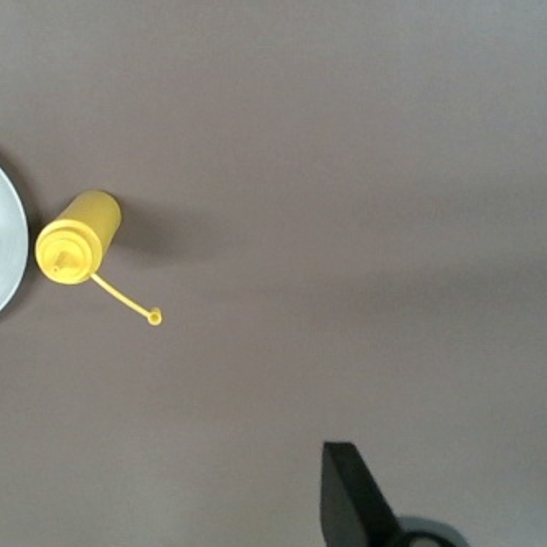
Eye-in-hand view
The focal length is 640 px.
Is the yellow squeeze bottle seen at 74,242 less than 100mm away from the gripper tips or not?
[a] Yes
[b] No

[b] No

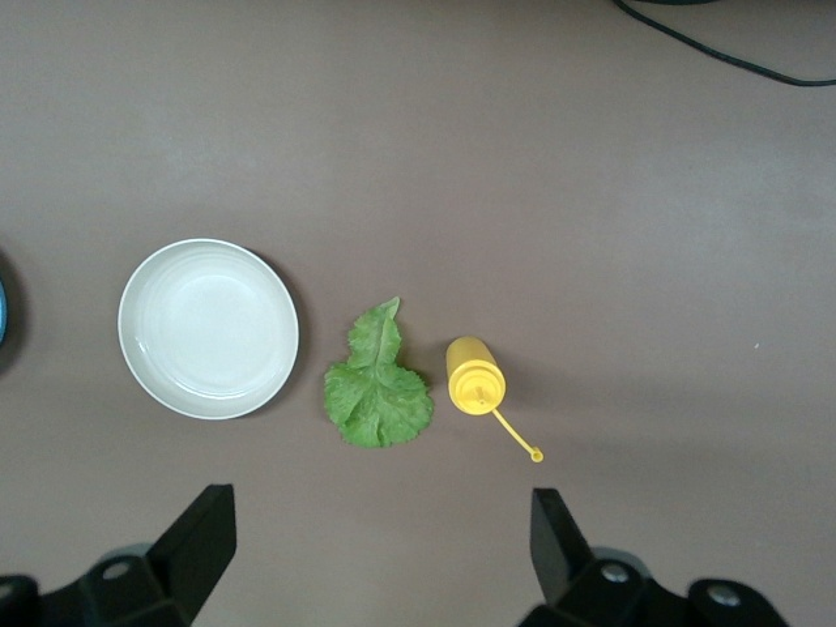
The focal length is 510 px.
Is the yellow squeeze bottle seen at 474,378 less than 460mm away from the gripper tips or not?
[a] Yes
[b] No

[a] Yes

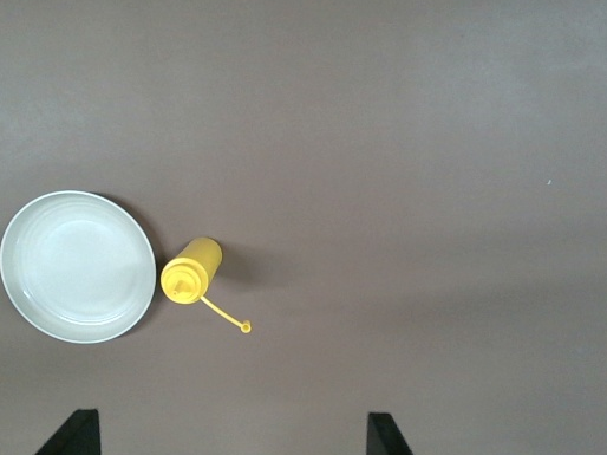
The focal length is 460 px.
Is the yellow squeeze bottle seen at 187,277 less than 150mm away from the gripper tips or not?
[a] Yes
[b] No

[b] No

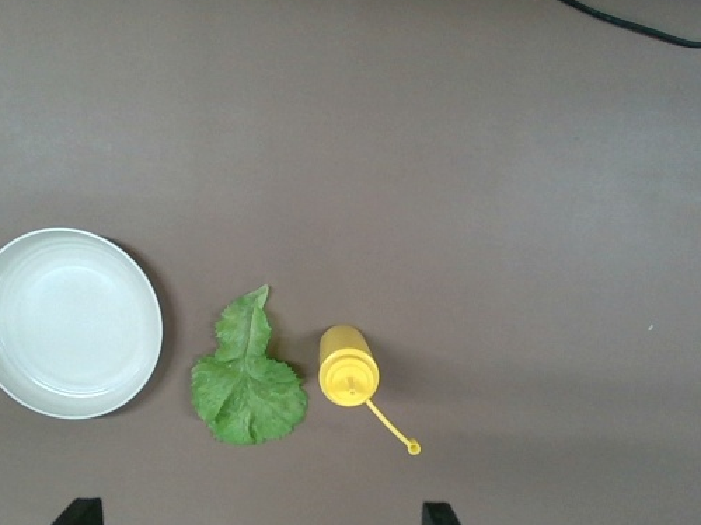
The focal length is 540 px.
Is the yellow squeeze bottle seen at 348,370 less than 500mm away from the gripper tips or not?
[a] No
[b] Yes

[b] Yes

